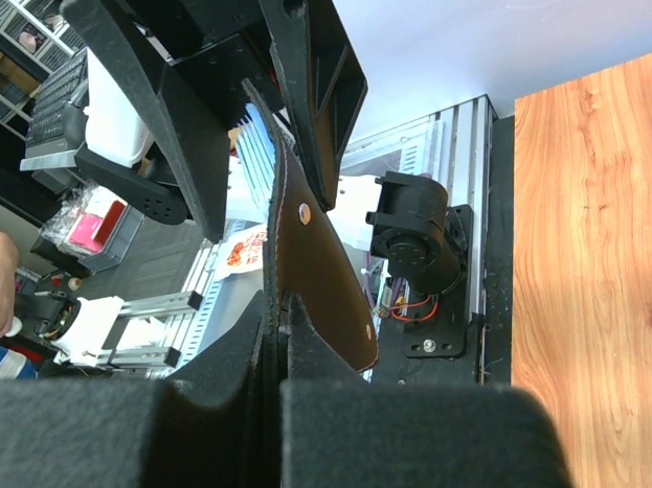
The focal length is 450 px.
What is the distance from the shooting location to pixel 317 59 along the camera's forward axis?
0.670ft

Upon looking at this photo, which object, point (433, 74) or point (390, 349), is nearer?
point (390, 349)

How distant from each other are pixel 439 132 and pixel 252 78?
0.522 meters

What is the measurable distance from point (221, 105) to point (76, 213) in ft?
11.990

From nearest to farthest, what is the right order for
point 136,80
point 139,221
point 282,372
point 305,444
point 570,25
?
point 305,444, point 282,372, point 136,80, point 570,25, point 139,221

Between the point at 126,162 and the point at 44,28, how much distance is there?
403.4 centimetres

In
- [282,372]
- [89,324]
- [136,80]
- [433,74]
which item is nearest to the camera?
[282,372]

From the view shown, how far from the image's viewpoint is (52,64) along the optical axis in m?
3.671

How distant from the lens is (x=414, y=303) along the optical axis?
524 millimetres

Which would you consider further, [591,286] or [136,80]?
[591,286]

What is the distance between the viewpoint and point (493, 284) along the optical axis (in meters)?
0.511

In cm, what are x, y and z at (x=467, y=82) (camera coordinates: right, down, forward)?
(20.5, -23.7, 66.7)

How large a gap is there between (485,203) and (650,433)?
0.992 feet

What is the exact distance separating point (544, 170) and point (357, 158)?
0.320 m

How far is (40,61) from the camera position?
11.954ft

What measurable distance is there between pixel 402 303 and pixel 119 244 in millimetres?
3304

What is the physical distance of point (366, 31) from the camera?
2.081 feet

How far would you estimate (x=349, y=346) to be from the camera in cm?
15.7

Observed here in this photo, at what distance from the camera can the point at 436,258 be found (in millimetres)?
457

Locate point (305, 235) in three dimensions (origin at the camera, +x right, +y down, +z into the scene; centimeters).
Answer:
(-0.7, -0.3, 13.7)

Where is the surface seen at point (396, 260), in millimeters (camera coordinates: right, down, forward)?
(69, 17, 454)

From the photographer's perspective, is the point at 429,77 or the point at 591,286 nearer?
the point at 591,286

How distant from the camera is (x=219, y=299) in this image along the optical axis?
78.1 cm
